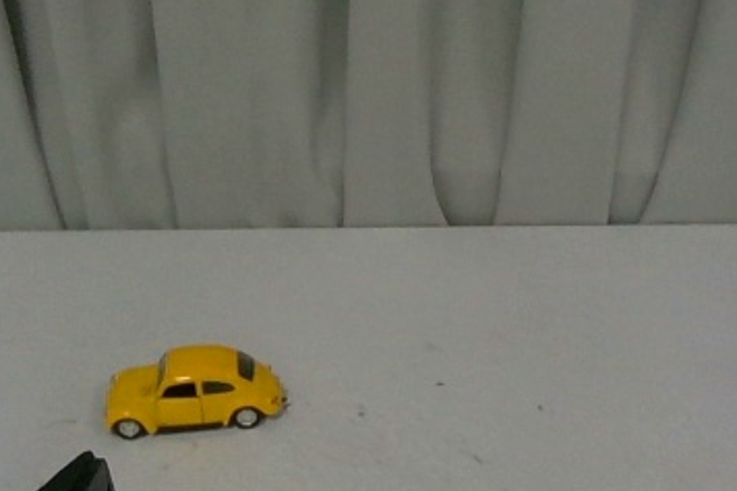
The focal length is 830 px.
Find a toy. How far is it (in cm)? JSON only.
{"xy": [201, 386], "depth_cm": 44.4}
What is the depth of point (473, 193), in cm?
65.7
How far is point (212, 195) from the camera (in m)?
0.638
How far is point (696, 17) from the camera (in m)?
0.576
